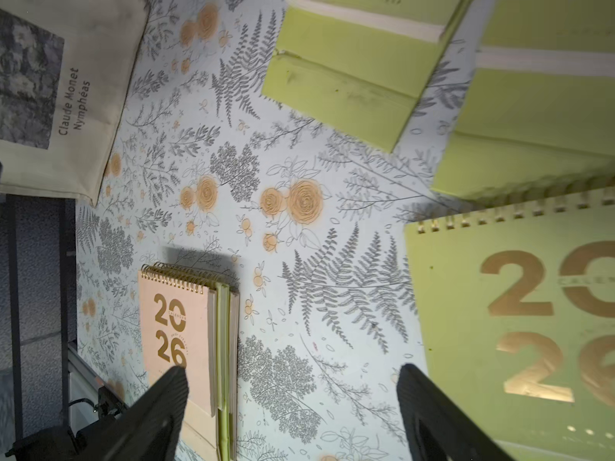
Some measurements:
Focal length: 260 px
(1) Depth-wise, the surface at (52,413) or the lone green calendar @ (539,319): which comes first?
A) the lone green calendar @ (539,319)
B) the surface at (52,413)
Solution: A
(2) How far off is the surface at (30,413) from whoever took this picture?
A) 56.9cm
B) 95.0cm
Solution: A
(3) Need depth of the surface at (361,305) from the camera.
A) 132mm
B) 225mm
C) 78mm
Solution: B
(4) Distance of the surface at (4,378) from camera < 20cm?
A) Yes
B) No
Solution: B
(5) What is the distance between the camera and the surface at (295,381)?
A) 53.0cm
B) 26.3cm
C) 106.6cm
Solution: B
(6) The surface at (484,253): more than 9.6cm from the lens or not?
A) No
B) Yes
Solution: B
